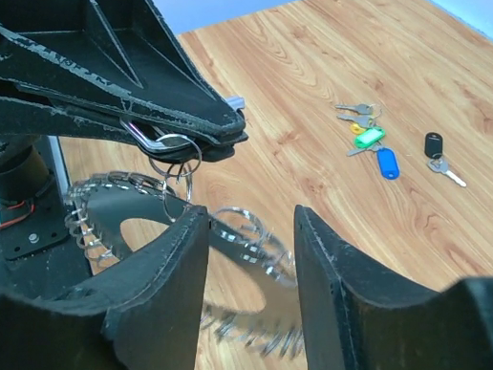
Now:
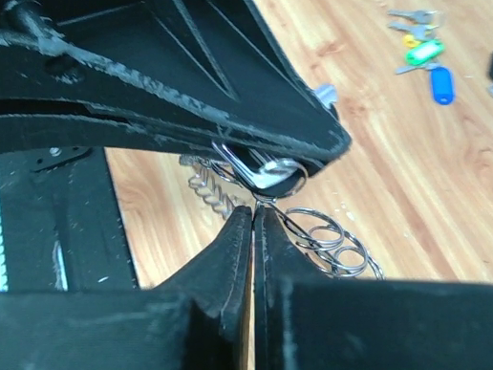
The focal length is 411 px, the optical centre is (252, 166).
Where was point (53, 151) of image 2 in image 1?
[32, 238]
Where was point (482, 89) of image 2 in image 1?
[422, 164]
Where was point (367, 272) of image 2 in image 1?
hidden
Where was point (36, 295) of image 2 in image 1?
on the gripper
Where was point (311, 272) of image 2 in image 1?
on the gripper
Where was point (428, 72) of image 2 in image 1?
[374, 153]
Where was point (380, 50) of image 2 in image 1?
[332, 137]
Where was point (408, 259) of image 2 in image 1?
hidden
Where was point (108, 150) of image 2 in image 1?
[86, 236]
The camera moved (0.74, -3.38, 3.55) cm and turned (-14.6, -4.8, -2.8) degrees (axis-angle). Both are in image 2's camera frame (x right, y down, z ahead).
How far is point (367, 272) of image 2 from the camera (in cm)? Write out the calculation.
In image 1: hidden, so can't triangulate
Depth: about 37.3 cm
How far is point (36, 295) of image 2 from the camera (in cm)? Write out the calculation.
In image 1: it moves with the camera, so can't triangulate
Depth: about 3.4 cm
